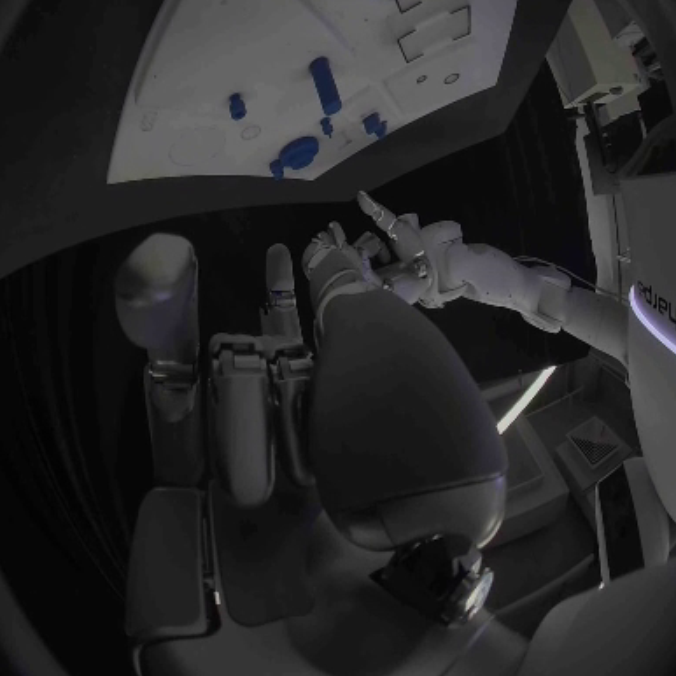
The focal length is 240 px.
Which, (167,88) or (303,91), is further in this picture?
(303,91)

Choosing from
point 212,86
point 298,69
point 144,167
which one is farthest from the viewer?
point 144,167

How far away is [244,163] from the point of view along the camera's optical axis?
268 mm

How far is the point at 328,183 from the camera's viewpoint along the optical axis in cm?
51.9

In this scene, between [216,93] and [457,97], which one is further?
[457,97]

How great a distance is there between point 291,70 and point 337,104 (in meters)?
0.045

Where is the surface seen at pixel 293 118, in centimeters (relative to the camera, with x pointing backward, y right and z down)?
(-21.3, -4.9, -19.5)

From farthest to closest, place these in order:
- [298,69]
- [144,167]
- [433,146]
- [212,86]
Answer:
[433,146] → [144,167] → [298,69] → [212,86]

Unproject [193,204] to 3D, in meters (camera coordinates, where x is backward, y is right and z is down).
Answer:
(-0.309, -0.232, -0.169)

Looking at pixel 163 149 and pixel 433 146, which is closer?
pixel 163 149

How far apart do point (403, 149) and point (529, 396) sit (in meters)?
1.817

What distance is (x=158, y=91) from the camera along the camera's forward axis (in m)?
0.091

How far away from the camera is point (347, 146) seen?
13.70 inches

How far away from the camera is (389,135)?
0.364 metres

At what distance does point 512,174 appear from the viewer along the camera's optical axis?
35.59 inches

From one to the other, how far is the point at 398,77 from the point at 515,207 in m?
1.181

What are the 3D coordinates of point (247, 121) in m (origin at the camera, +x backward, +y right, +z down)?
(-0.186, -0.090, -0.174)

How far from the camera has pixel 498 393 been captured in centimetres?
237.6

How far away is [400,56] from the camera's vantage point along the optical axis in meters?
0.164

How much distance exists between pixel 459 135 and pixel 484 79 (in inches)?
11.07

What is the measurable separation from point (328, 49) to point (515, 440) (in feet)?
9.674

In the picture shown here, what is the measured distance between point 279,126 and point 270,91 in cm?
7.4

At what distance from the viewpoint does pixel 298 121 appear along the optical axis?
224mm
